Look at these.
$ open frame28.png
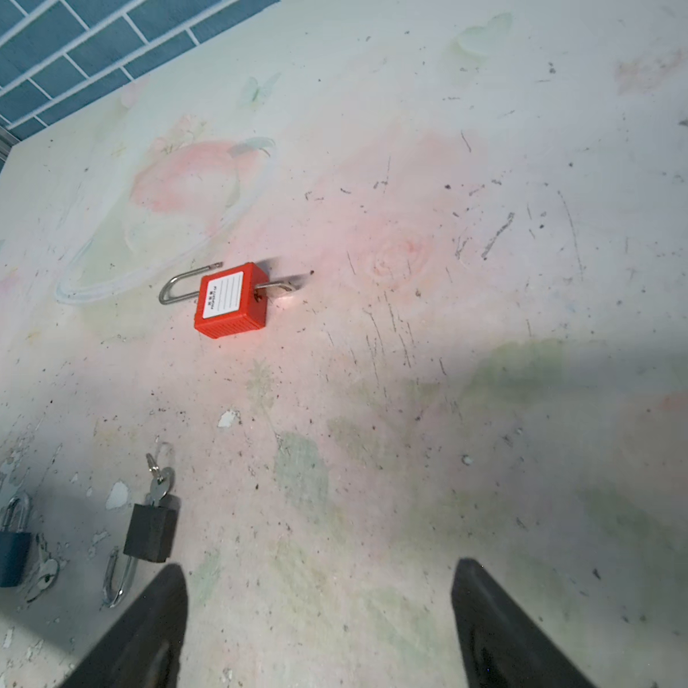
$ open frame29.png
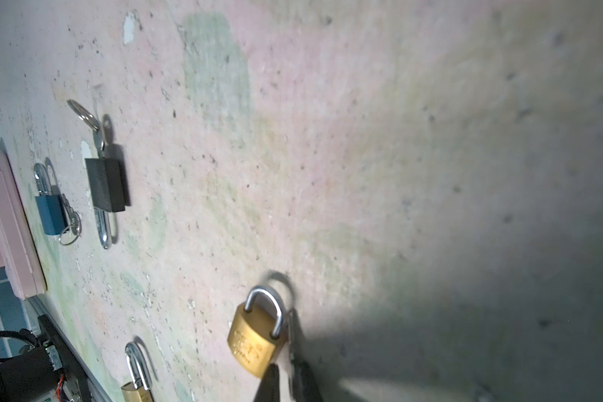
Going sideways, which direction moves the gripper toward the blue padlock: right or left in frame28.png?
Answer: left
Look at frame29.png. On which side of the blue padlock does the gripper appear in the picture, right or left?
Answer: right
